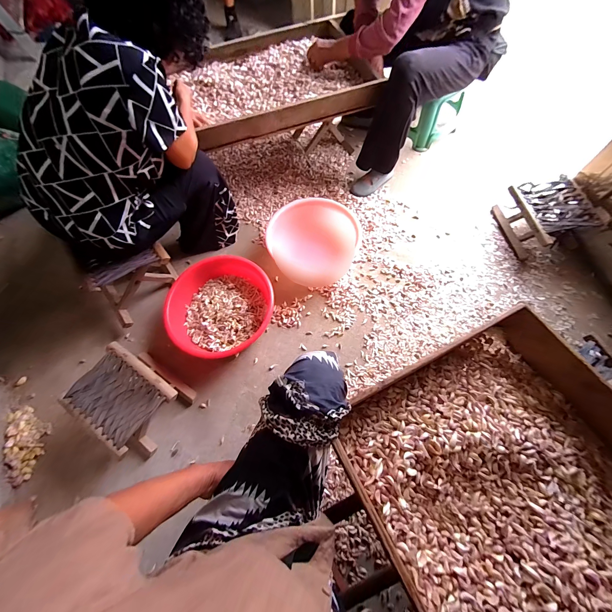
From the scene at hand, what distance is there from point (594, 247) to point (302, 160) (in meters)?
1.200

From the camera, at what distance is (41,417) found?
3.182 ft

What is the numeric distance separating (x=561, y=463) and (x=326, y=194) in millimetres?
1142

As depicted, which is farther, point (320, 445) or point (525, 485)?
point (525, 485)

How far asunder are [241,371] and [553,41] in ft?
8.385

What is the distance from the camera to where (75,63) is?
555 millimetres

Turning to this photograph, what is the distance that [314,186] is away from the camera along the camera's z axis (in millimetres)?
1259

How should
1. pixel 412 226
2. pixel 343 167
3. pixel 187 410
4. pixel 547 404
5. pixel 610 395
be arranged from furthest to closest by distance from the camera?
pixel 343 167
pixel 412 226
pixel 187 410
pixel 547 404
pixel 610 395

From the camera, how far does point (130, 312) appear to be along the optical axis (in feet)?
3.419

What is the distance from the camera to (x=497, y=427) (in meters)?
0.536

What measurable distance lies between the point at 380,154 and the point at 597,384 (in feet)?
3.280

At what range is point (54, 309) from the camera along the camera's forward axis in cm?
115.7

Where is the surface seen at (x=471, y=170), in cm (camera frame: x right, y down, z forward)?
(75.2, -61.8, 124.7)

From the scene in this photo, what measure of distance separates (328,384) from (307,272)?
66.0 centimetres

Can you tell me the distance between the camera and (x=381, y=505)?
1.637 feet

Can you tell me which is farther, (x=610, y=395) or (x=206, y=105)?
(x=206, y=105)

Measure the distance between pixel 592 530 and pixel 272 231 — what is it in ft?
3.522

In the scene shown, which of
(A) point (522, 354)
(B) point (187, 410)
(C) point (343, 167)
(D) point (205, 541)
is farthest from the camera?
(C) point (343, 167)

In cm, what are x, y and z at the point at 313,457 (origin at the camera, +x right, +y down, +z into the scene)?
(1.2, 24.6, 44.6)

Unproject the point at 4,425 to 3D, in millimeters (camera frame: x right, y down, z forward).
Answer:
(-1005, 397, 914)

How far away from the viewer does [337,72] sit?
1111 millimetres

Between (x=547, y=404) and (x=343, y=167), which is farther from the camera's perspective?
(x=343, y=167)

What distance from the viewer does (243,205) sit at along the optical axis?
1242mm
